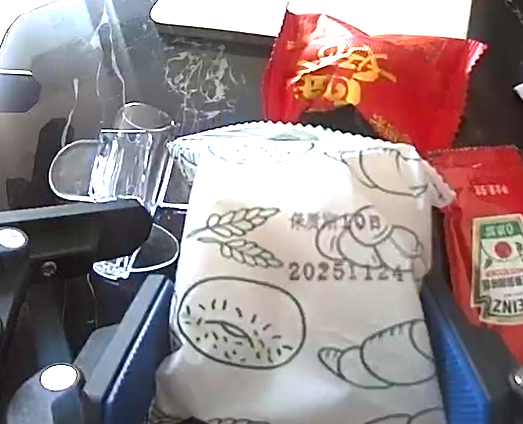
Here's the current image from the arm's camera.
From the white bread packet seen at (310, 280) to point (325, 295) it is 0.5 cm.
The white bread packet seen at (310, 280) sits 10.1 cm from the camera.
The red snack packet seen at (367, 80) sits 14.2 cm from the camera.
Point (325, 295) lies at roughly 10.0 cm from the camera.
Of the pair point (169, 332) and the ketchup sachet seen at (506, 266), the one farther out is the ketchup sachet seen at (506, 266).
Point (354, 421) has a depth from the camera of 9.1 cm.
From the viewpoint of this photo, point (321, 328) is 9.8 cm away.
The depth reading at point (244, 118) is 18.0 cm.
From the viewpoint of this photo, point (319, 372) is 9.5 cm away.
